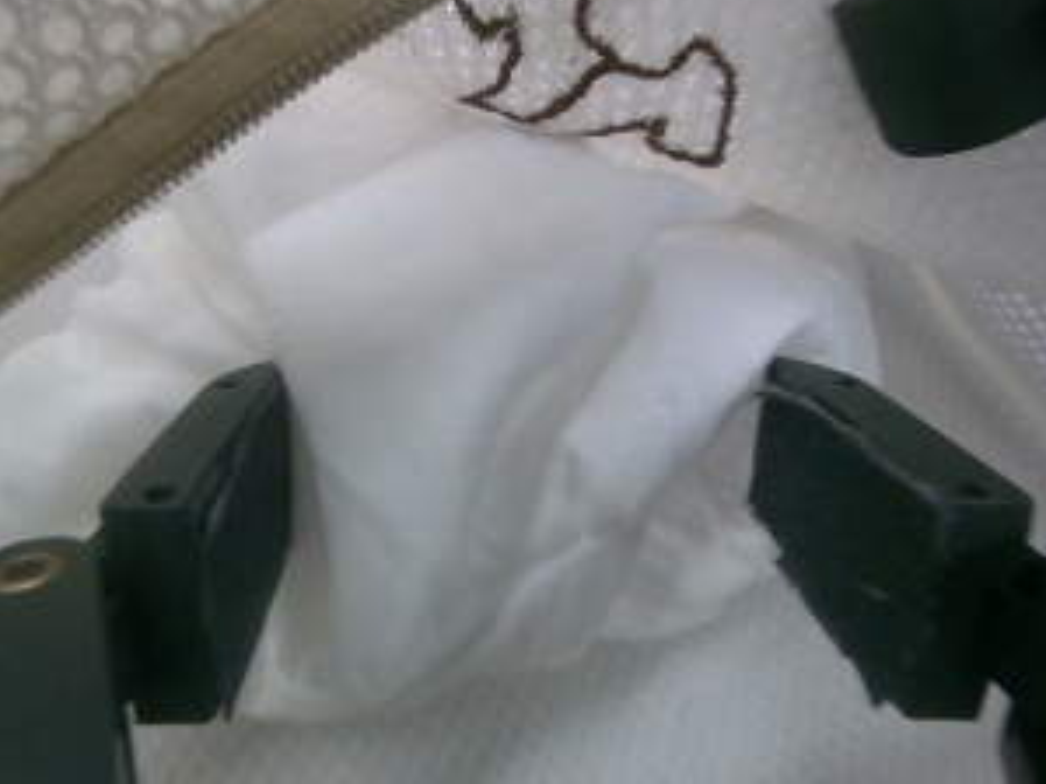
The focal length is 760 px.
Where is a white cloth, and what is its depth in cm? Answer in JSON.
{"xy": [502, 467], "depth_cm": 9.0}
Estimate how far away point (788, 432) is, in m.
0.091
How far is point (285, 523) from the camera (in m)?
0.094
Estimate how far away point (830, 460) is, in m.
0.083
